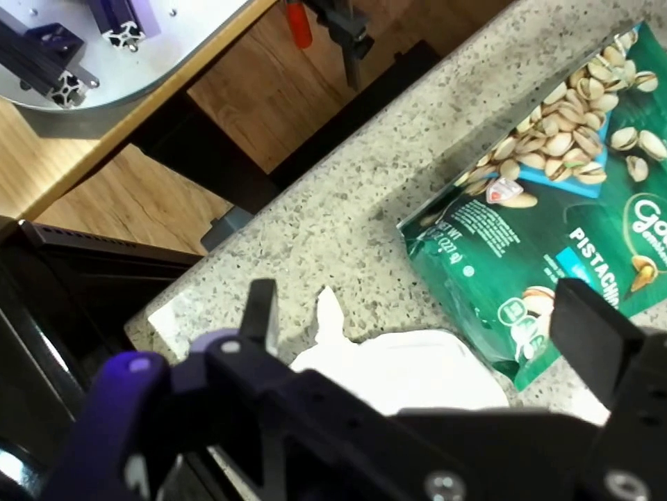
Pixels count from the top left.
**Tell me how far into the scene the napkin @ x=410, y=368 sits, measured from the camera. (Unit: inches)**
12.2 in

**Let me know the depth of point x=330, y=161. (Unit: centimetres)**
33.0 cm

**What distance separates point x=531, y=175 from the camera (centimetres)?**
28.0 cm

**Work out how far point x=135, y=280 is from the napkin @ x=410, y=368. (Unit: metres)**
0.239 m

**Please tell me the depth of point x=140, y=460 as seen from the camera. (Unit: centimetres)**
8.8 cm

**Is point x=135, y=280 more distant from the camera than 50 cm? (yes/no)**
No

